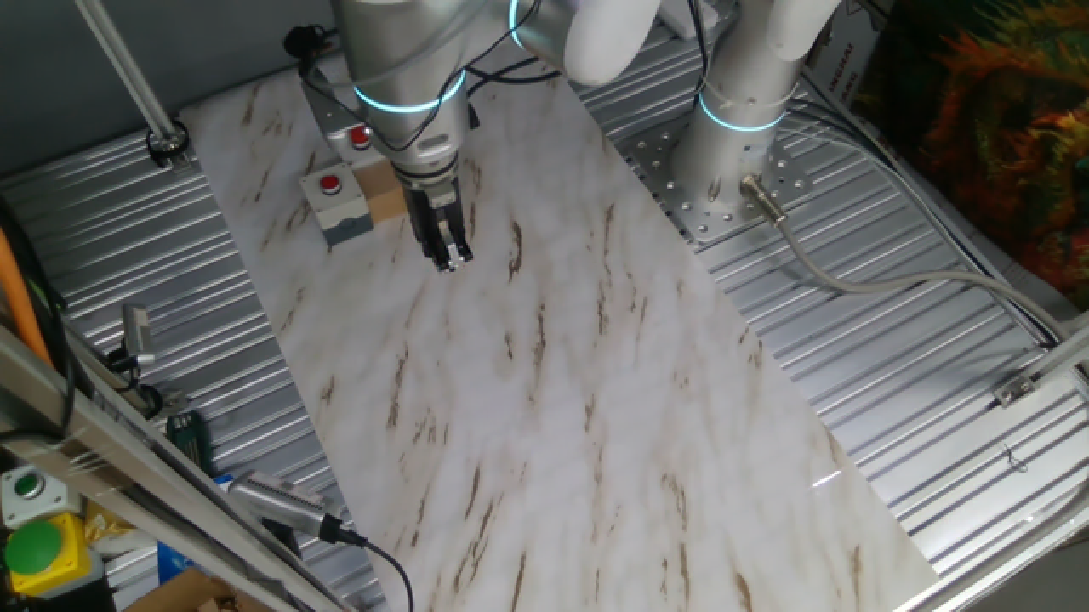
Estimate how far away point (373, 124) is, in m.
0.701
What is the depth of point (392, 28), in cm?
59.6
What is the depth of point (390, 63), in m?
0.626
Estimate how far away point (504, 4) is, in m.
0.630
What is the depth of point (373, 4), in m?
0.577
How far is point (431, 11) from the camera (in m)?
0.598
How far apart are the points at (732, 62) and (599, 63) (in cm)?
44.5
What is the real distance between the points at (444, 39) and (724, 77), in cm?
52.1
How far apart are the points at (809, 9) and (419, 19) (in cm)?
51.7
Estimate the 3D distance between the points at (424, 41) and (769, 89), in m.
0.567
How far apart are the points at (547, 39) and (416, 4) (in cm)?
10.8
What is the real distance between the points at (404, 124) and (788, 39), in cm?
51.3
